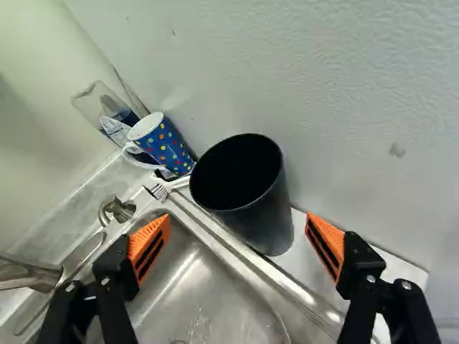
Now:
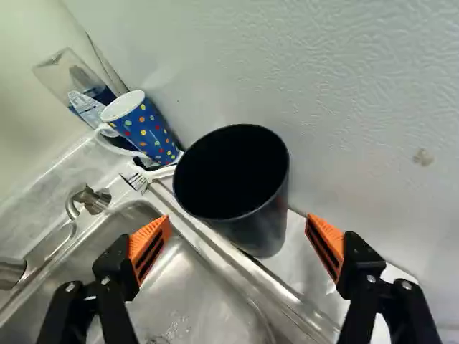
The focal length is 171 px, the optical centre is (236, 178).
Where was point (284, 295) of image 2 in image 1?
[295, 291]
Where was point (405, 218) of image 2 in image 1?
[400, 209]
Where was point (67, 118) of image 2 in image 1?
[99, 139]
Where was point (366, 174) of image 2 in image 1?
[356, 169]
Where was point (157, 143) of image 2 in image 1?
[175, 156]
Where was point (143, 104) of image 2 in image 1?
[162, 123]
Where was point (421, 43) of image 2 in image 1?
[373, 59]
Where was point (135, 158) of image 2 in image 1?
[156, 171]
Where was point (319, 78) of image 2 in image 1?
[303, 92]
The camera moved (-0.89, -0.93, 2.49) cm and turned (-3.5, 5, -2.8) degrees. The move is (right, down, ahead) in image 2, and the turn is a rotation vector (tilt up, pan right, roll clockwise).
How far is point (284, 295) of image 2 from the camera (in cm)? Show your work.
Match in image 1: (295, 291)
Lens distortion: small
With the camera's turn undone = (295, 291) rotated by (3.5, -5, 2.8) degrees = (272, 276)
Shift in y = 276 - 295 = -19 px
Pixels from centre = 276 - 178 = 98 px
Depth = (focal length * move down - pixels from centre * move ahead) / shift = (171 * (-0.93) - 98 * 2.49) / (-19) = (-159.03 - 244.02) / (-19) = -403.05 / (-19) = 21.2 cm
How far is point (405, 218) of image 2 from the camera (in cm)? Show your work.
Match in image 1: (400, 209)
Lens distortion: small
With the camera's turn undone = (400, 209) rotated by (3.5, -5, 2.8) degrees = (371, 203)
Shift in x = 371 - 405 = -34 px
Pixels from centre = 371 - 236 = 135 px
Depth = (focal length * move right - pixels from centre * move ahead) / shift = (171 * (-0.89) - 135 * 2.49) / (-34) = (-152.19 - 336.15) / (-34) = -488.34 / (-34) = 14.4 cm
